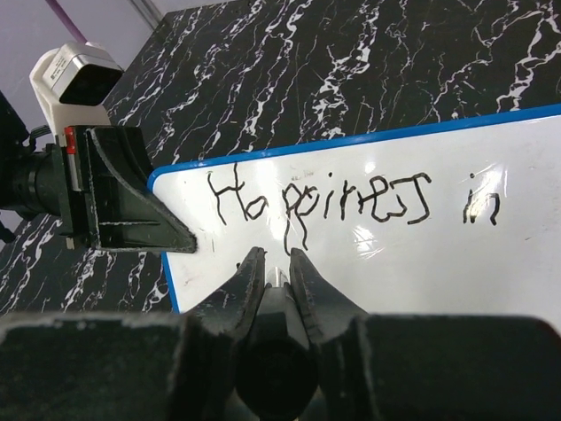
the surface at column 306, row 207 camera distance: 24 cm
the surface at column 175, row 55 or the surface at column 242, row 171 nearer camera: The surface at column 242, row 171
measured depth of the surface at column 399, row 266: 22 cm
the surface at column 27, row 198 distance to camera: 29 cm
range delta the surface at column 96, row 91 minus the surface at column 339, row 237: 5 cm
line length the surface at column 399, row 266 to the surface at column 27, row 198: 30 cm
